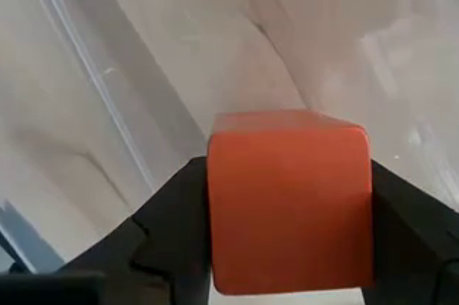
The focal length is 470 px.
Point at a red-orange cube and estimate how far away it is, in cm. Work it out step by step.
Pixel: (289, 205)
Opposite edges: (208, 206), (370, 197)
Apparent span = √((370 - 208)² + (206 - 197)²) = 162 px
Real span ≈ 2.9 cm
Depth = focal length × real span / apparent span = 470 × 2.9 / 162 = 8.4 cm
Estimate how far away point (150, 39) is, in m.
0.148
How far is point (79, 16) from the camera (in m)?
0.148
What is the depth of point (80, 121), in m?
0.169
